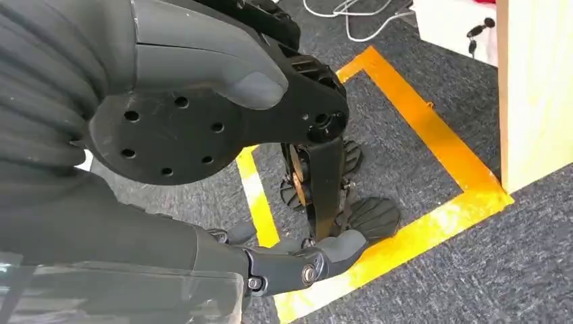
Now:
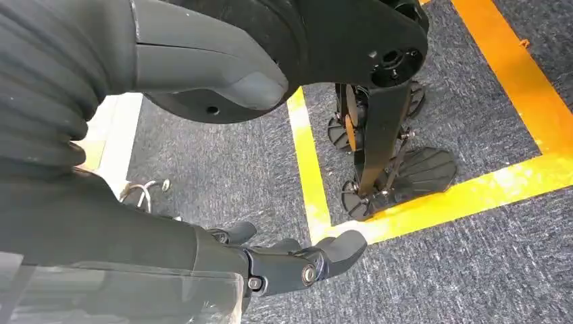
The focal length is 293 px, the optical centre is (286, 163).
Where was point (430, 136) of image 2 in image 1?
[372, 187]
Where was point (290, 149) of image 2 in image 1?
[246, 215]
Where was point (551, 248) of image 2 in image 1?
[491, 274]
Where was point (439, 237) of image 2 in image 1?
[397, 281]
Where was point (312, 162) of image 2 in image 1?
[269, 225]
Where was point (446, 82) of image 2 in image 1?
[377, 139]
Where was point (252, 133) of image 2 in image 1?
[206, 203]
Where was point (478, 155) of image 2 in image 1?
[415, 199]
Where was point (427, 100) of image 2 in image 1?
[364, 156]
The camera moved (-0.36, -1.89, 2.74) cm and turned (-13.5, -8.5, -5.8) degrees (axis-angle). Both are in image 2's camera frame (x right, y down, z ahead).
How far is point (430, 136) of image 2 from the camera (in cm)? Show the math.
In image 1: (372, 187)
Lens distortion: small
Corrected for the turn = (372, 187) rotated by (13.5, 8.5, 5.8) degrees = (423, 128)
Parallax in y = 128 - 136 = -8 px, too small to triangulate
Estimated depth: about 65.3 cm
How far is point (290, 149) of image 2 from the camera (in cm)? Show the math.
In image 1: (246, 215)
Lens distortion: small
Corrected for the turn = (246, 215) rotated by (13.5, 8.5, 5.8) degrees = (289, 143)
Parallax in y = 143 - 149 = -6 px, too small to triangulate
Estimated depth: about 89.9 cm
